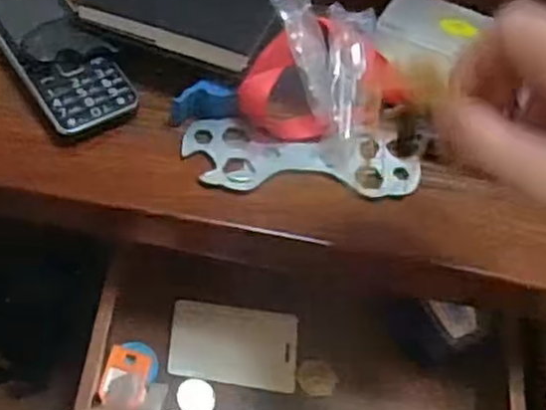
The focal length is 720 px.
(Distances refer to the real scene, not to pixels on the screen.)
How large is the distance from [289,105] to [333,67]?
3.3cm

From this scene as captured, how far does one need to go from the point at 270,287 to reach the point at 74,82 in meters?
0.20

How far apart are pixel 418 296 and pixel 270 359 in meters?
0.11

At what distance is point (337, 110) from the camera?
403 millimetres

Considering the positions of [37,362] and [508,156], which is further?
[37,362]

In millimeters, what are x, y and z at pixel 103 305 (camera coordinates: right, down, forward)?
(-109, 64, 450)

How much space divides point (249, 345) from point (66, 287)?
21.3cm

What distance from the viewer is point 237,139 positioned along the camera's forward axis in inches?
15.90

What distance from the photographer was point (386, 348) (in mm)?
511

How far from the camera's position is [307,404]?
491 millimetres

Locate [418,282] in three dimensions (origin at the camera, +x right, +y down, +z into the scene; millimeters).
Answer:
(93, 51, 513)

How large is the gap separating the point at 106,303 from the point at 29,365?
21.0 centimetres

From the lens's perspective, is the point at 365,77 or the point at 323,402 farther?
the point at 323,402

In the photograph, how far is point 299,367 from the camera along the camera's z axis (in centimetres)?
49.9

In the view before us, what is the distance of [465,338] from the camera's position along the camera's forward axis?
1.673ft

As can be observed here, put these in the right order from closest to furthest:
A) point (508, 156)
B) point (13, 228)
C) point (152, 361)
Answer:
point (508, 156) < point (152, 361) < point (13, 228)

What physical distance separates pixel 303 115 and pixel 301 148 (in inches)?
0.85

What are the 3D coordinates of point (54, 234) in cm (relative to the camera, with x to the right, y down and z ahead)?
(-19.5, 2.6, 61.8)

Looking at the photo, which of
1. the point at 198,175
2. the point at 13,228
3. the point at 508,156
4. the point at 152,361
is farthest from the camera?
the point at 13,228

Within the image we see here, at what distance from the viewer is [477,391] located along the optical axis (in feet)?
1.66

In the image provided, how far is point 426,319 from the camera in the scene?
513 millimetres

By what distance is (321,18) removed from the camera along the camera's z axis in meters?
0.41

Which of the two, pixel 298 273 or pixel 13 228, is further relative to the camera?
pixel 13 228
